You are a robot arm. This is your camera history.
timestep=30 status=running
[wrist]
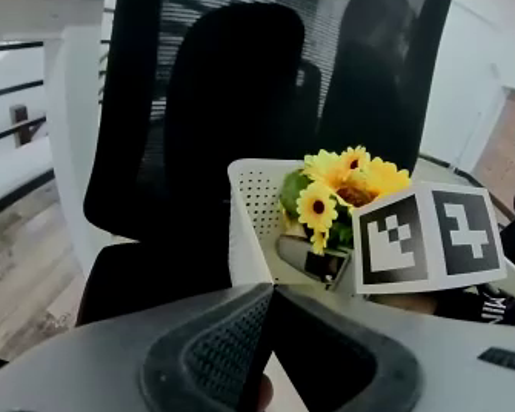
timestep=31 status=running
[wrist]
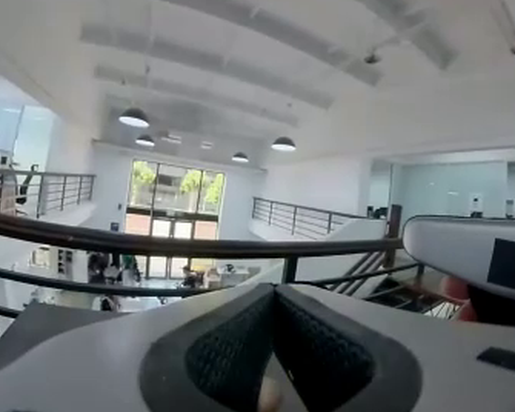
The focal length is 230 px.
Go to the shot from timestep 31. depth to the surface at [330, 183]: 5.320 meters
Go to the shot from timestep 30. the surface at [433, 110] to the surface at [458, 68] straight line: 0.687 meters
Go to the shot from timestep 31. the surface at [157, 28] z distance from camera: 3.007 meters
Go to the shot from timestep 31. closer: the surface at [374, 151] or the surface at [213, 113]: the surface at [374, 151]
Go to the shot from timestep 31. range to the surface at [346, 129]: 4.746 meters
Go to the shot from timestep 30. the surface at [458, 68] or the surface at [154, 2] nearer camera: the surface at [154, 2]
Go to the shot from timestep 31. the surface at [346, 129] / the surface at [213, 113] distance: 3.513 meters
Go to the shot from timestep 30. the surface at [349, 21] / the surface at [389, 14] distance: 0.068 meters
